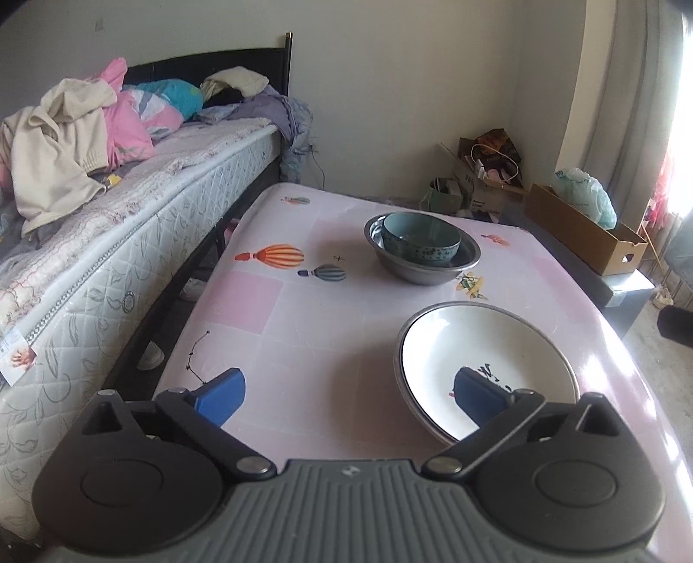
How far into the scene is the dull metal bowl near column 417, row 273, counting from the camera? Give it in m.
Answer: 0.411
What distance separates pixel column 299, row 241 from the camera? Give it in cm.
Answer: 48.8
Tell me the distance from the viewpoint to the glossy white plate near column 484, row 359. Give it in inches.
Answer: 12.5
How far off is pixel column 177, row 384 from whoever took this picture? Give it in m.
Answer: 0.262
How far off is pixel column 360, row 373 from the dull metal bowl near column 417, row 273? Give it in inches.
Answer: 6.6
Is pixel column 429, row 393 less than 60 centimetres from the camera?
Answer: Yes.
